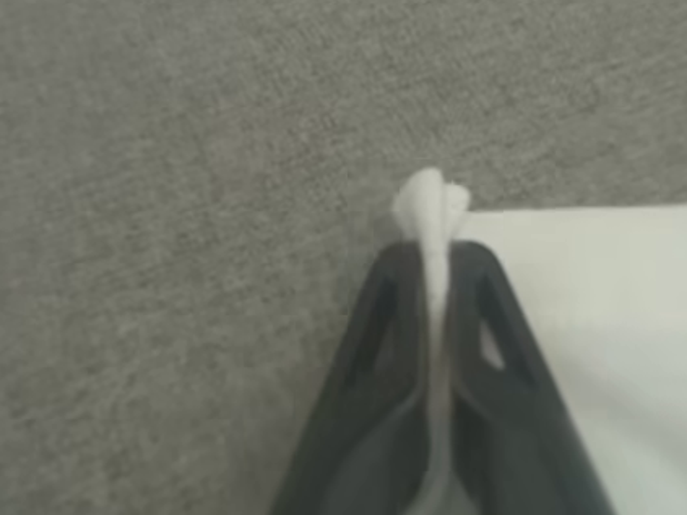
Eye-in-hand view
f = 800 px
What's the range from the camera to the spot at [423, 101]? About 12.1 cm.
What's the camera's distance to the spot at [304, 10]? Roughly 13.2 cm from the viewpoint.
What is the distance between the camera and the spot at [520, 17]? The camera is 12.9 cm from the spot at [520, 17].
